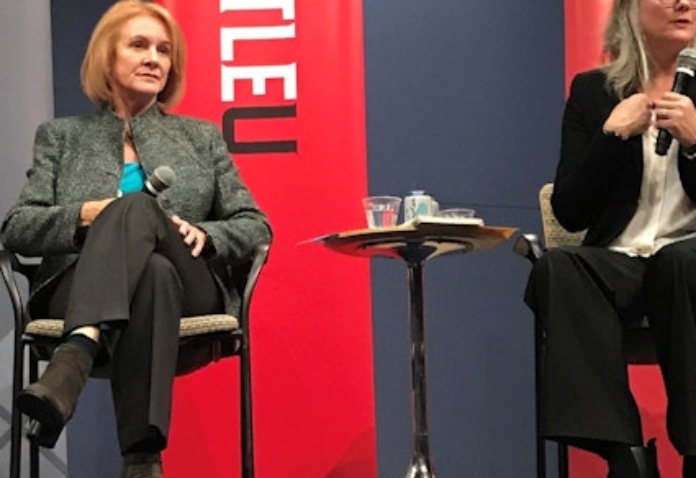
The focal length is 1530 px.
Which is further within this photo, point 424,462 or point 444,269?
point 444,269

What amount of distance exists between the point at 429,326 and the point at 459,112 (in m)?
0.75

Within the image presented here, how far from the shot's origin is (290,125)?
4.21 m

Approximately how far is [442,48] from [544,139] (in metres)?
0.49

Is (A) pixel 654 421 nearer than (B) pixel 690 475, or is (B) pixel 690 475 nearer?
(B) pixel 690 475

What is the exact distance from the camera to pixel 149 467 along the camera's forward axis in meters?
3.09

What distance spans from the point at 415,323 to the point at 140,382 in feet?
2.80

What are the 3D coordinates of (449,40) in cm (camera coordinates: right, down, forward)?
(35, -69, 529)

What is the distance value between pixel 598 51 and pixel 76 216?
5.10 ft

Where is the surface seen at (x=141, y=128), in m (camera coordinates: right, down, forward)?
(-0.50, -0.27, 3.69)

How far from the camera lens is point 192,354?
347 centimetres

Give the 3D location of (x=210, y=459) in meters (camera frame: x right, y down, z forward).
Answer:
(-0.37, 0.59, 4.13)

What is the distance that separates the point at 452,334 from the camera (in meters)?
5.23

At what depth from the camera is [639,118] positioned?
3.11 metres

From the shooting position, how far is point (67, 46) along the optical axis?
193 inches

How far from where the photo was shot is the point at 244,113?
13.8 ft

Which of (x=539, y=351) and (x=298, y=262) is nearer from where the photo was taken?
(x=539, y=351)

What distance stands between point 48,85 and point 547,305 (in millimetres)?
1881

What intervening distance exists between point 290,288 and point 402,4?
1451 mm

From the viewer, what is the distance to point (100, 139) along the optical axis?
3674 millimetres

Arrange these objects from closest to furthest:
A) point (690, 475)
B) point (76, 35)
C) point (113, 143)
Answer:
point (690, 475) < point (113, 143) < point (76, 35)

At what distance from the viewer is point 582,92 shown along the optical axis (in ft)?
11.2

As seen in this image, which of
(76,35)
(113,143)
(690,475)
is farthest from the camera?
(76,35)
